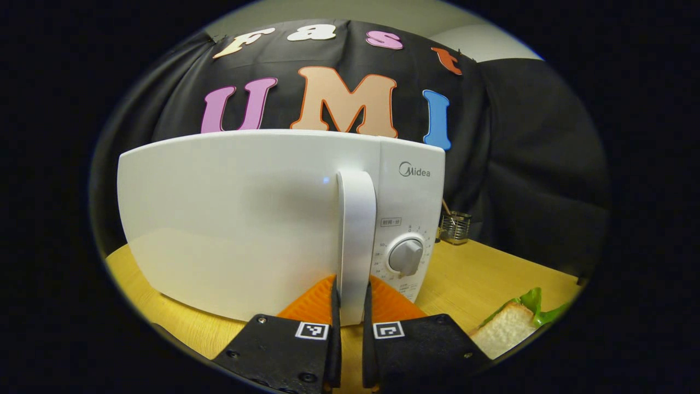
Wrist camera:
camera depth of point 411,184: 139 millimeters
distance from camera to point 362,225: 103 millimeters
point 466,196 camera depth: 659 millimeters
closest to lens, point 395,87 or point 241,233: point 241,233
